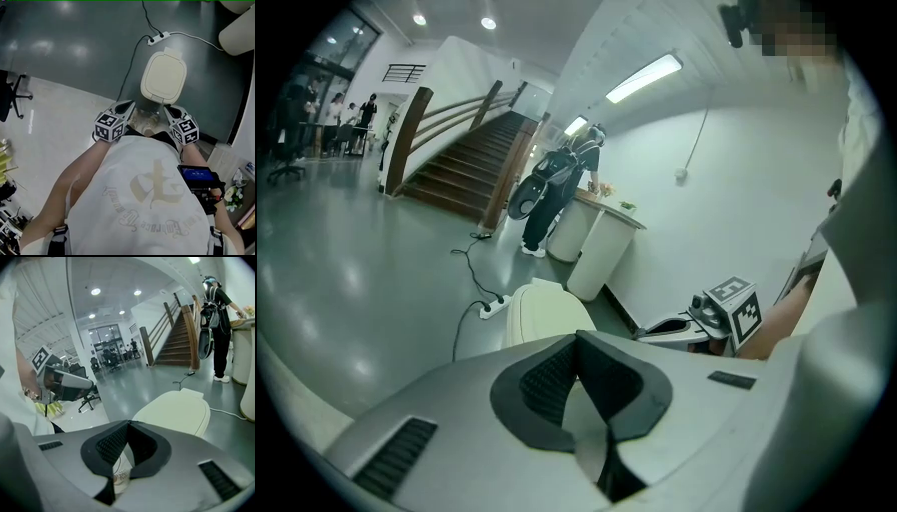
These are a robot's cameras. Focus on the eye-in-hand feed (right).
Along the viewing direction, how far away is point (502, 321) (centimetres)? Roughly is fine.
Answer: 72cm
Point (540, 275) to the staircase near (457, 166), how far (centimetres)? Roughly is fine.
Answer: 227cm
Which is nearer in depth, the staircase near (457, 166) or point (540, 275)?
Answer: point (540, 275)
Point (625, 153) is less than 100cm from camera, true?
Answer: no
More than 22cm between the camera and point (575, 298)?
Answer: yes
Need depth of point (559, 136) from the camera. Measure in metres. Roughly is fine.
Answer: 3.84m
